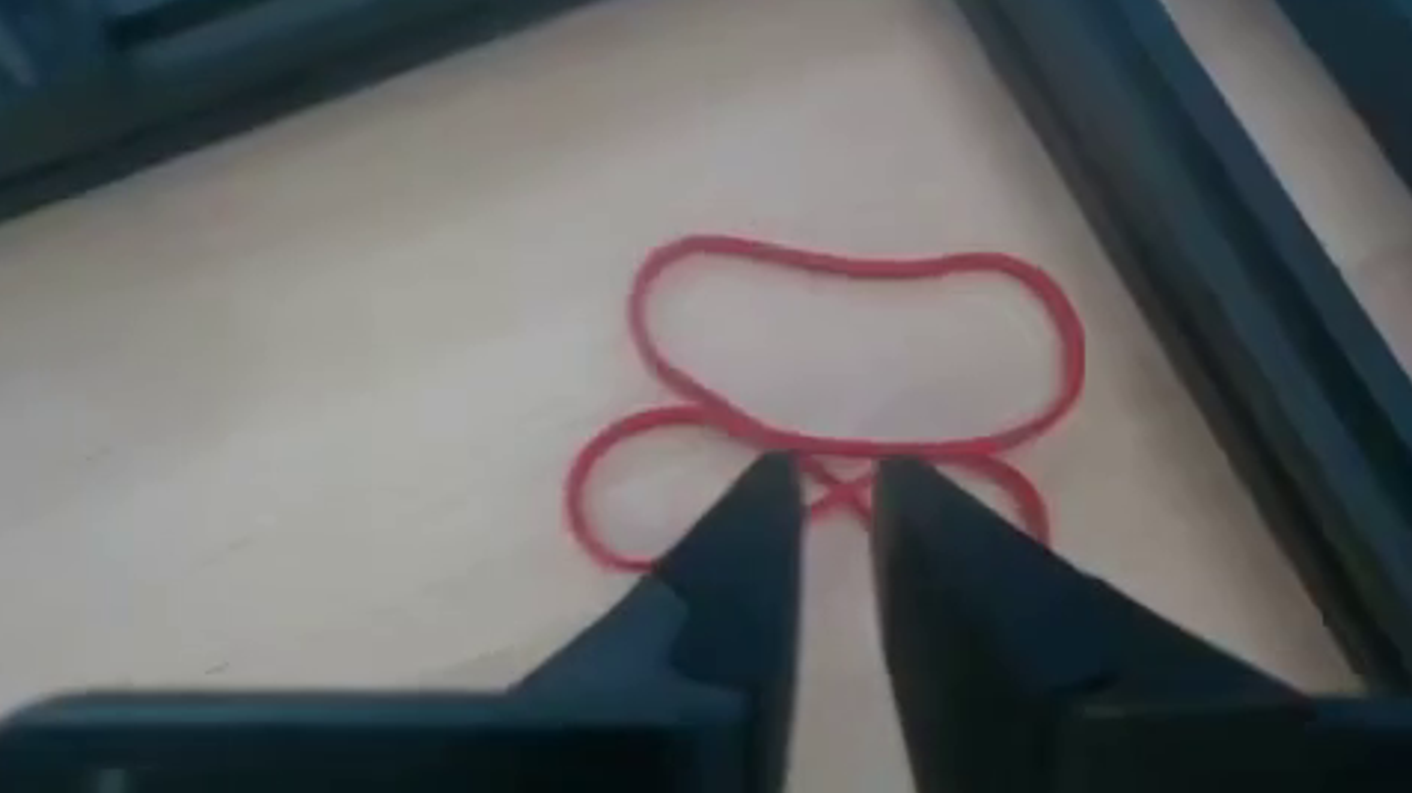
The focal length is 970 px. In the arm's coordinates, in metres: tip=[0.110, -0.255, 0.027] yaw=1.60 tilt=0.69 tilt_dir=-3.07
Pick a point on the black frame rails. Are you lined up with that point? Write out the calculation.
Black frame rails: pixel (1199, 173)
Spot straight below the gripper: (832, 556)
Gap right in the picture ≈ 0.056 m
Gap up in the picture ≈ 0.052 m
Picture right, in the arm's axes = (cos(yaw), sin(yaw)) = (cos(1.60), sin(1.60)) = (-0.029, 1.000)
Picture up, in the arm's axes = (-sin(yaw), cos(yaw)) = (-1.000, -0.029)
Move = gap right * picture right + gap up * picture up = 0.056 * (-0.029, 1.000) + 0.052 * (-1.000, -0.029) = (-0.054, 0.054) m
Target = tip + move = (0.110, -0.255) + (-0.054, 0.054) = (0.056, -0.201) m
Distance to move = sqrt((-0.054)^2 + 0.054^2) = 0.076 m
Lined up (within 0.02 m)? 0.076 >= 0.02, so no
